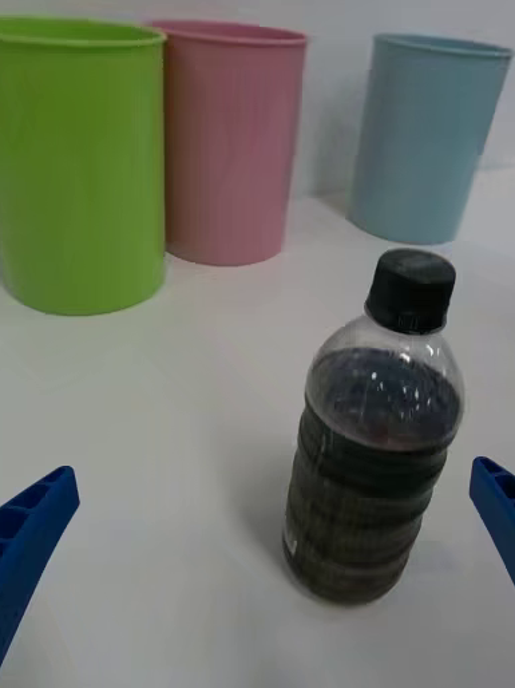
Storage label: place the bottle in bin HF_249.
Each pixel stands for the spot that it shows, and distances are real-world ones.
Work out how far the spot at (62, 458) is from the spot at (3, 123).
The distance is about 24.6 centimeters.
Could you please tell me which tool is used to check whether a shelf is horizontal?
A spirit level
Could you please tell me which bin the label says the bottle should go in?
Bin HF_249
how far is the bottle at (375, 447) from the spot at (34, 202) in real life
34.2 centimeters
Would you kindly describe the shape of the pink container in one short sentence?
It is a round, open-topped cup shape that narrows towards the base.
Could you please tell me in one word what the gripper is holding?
Nothing
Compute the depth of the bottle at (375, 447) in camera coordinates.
It's roughly 20.5 centimeters from the lens.
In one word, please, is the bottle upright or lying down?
Upright
